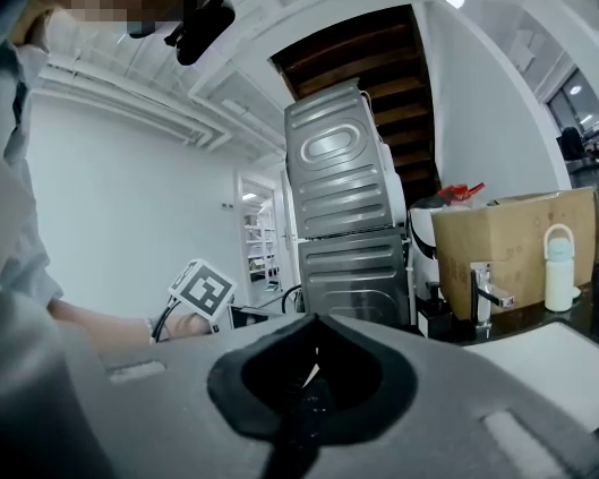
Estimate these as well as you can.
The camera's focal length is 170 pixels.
Q1. Distance of pixel (230, 291) from camera < 0.3 metres? True or false?
A1. True

Q2. Work out how far pixel (228, 205) is from the camera's viewpoint.
A2. Approximately 2.31 metres

Q3. Quick one: depth of pixel (280, 101)?
A3. Approximately 1.55 metres

